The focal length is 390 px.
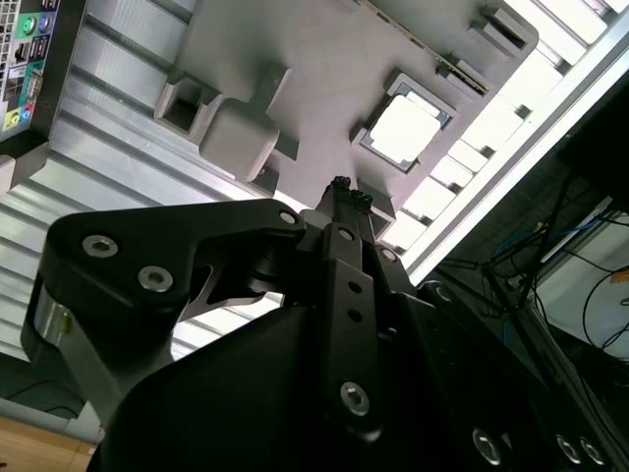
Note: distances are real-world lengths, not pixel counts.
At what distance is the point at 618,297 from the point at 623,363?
437 mm

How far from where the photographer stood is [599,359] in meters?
1.552

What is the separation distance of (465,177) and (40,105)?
348 millimetres

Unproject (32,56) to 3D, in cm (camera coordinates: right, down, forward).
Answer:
(-19.0, -12.1, 26.2)

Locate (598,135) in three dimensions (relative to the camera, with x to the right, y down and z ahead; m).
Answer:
(0.831, -0.288, 1.122)

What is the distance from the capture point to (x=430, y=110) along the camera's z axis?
292 mm

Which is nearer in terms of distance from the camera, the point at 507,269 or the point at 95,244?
the point at 95,244

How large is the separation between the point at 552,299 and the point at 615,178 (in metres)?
0.449

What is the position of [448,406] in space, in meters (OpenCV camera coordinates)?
(0.024, 0.031, 0.069)

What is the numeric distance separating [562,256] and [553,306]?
0.706ft

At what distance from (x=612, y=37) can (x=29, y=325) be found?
0.378 metres

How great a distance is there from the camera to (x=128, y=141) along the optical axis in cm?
32.8

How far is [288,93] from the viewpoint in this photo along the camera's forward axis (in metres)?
0.299

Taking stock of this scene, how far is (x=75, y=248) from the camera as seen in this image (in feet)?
0.236

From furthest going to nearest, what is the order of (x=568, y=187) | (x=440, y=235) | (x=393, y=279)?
(x=568, y=187)
(x=440, y=235)
(x=393, y=279)

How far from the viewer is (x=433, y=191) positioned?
0.349 m

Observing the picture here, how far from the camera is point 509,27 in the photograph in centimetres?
25.0

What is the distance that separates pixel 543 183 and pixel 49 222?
1.341 metres

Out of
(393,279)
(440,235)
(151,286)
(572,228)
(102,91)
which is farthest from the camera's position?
(572,228)

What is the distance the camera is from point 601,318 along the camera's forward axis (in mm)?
1369

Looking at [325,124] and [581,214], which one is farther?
[581,214]

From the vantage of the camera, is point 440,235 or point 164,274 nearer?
point 164,274

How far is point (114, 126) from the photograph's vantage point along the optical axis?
1.052ft
